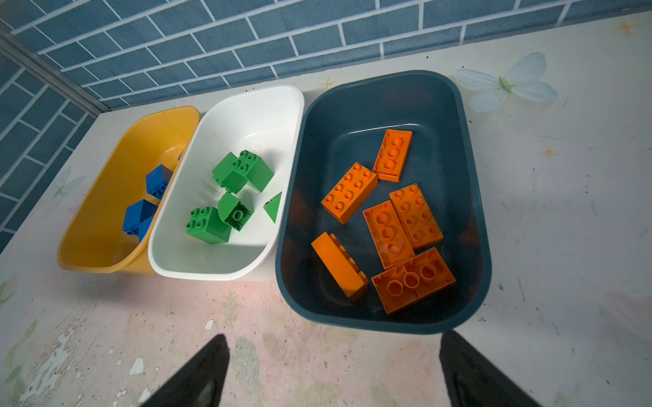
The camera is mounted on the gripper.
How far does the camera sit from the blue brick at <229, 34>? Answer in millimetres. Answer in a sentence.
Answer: The depth of the blue brick at <229, 34> is 420 mm.
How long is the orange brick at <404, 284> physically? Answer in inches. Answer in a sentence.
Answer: In the real world, the longest dimension of the orange brick at <404, 284> is about 2.5 in.
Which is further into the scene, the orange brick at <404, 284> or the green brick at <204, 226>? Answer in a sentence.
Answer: Looking at the orange brick at <404, 284> and the green brick at <204, 226>, the one further back is the green brick.
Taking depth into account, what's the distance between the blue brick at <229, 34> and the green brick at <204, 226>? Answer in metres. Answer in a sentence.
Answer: The estimated distance from the green brick at <204, 226> to the blue brick at <229, 34> is 0.353 m.
